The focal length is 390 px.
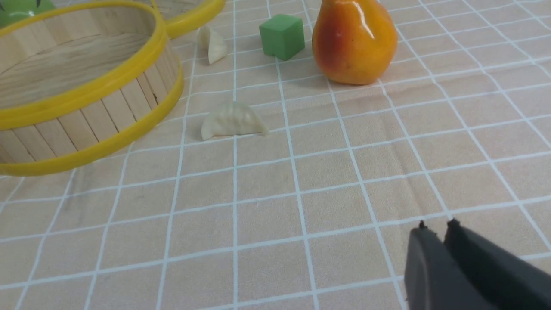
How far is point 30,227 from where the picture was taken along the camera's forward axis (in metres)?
0.309

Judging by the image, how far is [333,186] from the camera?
0.296 m

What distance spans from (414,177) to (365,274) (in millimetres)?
90

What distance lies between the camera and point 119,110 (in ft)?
1.144

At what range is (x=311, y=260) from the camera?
0.829ft

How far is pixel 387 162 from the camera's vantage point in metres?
0.305

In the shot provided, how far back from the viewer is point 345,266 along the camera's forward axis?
246 mm

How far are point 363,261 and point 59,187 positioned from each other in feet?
0.869

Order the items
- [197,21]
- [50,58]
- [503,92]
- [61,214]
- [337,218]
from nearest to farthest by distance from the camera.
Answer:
[337,218] < [61,214] < [503,92] < [50,58] < [197,21]

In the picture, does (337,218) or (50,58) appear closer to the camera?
(337,218)

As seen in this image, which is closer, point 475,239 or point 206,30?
point 475,239

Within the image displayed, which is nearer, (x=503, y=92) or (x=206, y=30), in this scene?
(x=503, y=92)

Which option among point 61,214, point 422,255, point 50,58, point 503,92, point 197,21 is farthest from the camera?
point 197,21

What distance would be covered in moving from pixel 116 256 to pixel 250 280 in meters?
0.102

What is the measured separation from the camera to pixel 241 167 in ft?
1.069

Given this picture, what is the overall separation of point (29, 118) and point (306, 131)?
0.227 metres

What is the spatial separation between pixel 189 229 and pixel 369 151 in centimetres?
15.4

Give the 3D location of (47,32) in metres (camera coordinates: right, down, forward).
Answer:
(-0.277, -0.153, 0.460)

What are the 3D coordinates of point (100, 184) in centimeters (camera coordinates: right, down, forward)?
(-15.5, 1.9, 33.2)

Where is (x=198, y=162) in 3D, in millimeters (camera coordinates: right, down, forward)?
(-73, 0, 337)

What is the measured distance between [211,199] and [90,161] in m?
0.135

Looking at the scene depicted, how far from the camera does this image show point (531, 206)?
0.258 m

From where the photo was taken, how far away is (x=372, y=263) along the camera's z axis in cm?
24.4
